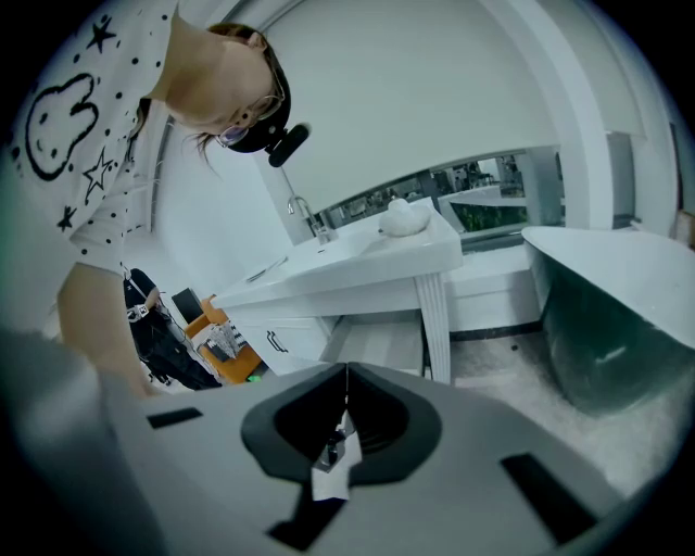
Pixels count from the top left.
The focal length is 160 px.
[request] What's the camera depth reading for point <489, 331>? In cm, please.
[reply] Roughly 78.9cm.
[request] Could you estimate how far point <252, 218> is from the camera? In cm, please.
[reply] 98.0cm or so.
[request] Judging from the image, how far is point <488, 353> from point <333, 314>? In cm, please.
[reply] 101.0cm or so.
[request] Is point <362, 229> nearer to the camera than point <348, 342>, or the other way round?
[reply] That would be point <348, 342>.
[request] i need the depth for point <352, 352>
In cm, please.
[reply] That's 47.2cm.
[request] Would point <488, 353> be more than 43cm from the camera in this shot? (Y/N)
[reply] Y
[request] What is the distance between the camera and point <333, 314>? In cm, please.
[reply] Somewhere near 41.4cm.
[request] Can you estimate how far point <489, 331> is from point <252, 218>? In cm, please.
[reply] Close to 168.1cm.
